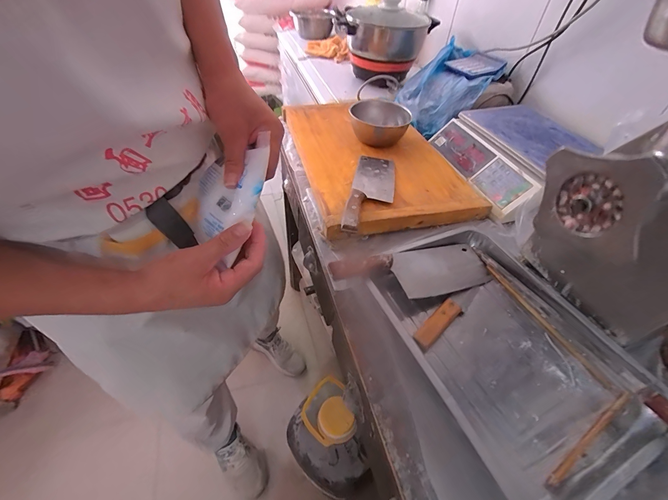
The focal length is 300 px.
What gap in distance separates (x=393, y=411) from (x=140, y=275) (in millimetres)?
336

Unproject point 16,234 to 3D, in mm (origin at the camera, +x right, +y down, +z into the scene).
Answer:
(-317, -15, 299)

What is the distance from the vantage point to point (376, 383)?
40.8cm

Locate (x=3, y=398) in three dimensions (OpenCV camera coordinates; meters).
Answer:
(-1.241, 0.560, 1.125)

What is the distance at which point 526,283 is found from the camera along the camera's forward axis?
1.737 feet

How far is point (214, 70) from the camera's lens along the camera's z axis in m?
0.34

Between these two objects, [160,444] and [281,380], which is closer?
[160,444]

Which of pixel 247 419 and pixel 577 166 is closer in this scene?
pixel 577 166

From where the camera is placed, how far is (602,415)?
394 millimetres

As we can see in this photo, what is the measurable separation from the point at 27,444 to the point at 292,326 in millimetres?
1044

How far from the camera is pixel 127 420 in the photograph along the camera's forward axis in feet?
4.34

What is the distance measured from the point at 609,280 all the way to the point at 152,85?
645 millimetres

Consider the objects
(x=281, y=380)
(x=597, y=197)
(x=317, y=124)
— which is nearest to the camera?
(x=597, y=197)

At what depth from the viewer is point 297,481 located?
1030mm

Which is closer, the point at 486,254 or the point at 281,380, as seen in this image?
the point at 486,254

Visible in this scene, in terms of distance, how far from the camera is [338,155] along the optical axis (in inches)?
29.80

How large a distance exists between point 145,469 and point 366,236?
1322mm

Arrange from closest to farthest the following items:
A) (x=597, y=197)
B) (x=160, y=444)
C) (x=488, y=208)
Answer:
(x=597, y=197)
(x=488, y=208)
(x=160, y=444)

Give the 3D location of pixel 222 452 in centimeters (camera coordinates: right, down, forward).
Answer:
(-36.4, 66.0, 97.6)

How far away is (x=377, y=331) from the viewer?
0.44 m

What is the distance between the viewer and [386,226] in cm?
59.6

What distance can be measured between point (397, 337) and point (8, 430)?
1538 mm

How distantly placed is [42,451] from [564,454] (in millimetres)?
1647
